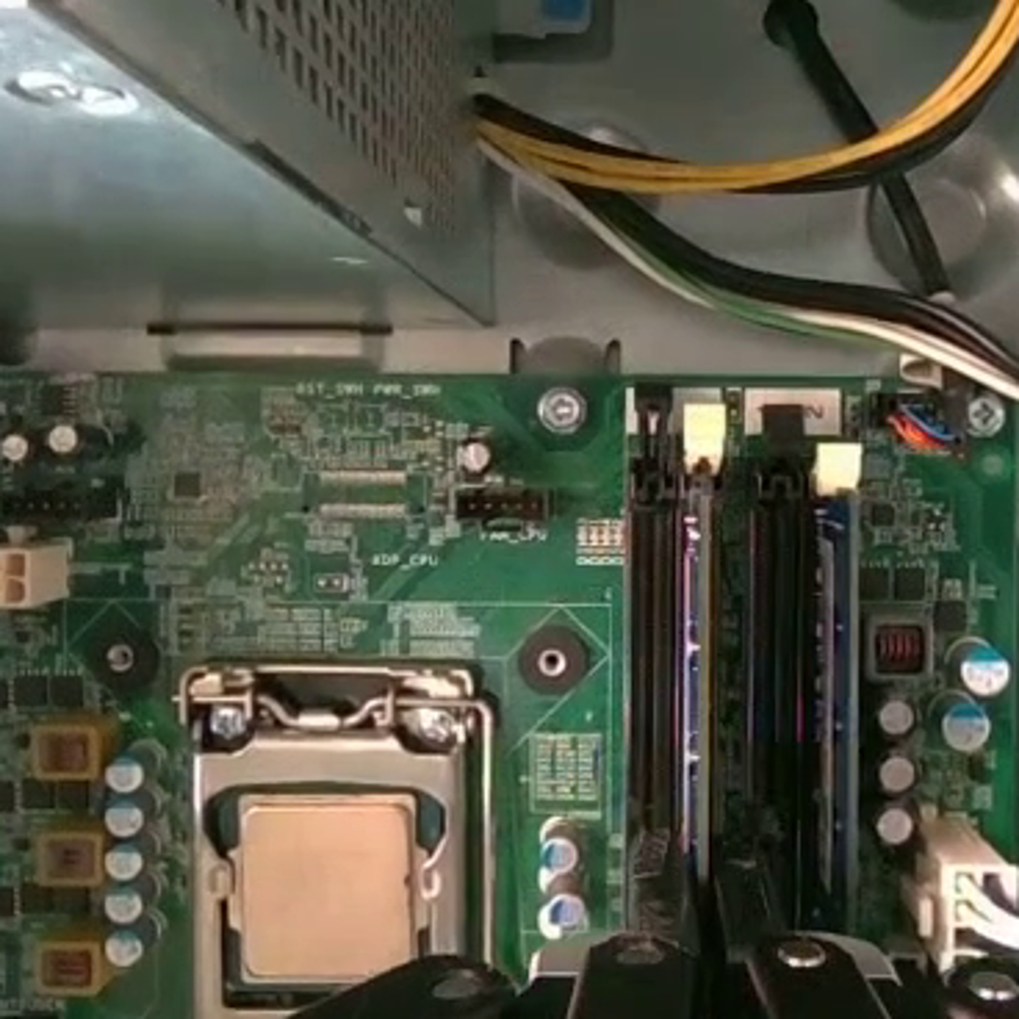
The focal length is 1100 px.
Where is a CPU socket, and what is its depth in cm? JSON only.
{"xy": [341, 779], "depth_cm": 18.4}
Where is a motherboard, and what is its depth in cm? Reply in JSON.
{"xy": [186, 701], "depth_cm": 18.4}
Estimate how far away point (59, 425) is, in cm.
18.5
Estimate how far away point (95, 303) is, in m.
0.170
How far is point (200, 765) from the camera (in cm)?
18.4
